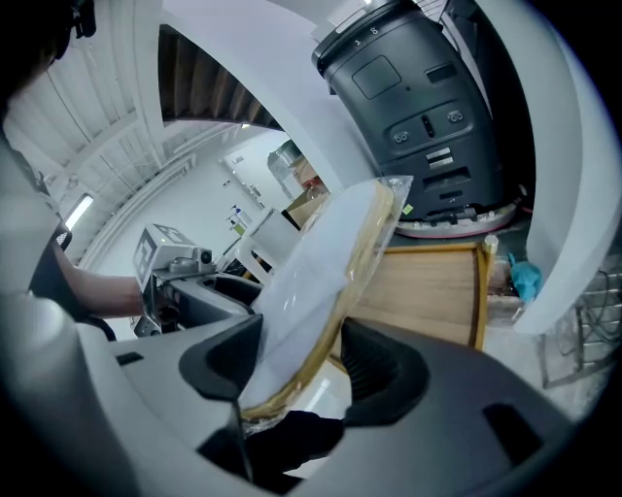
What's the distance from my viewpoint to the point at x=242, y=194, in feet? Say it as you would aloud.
Ten feet

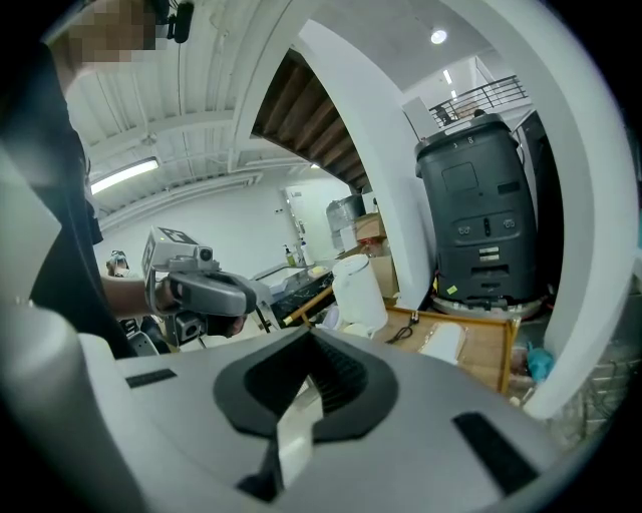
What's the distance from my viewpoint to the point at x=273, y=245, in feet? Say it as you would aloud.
Eleven feet

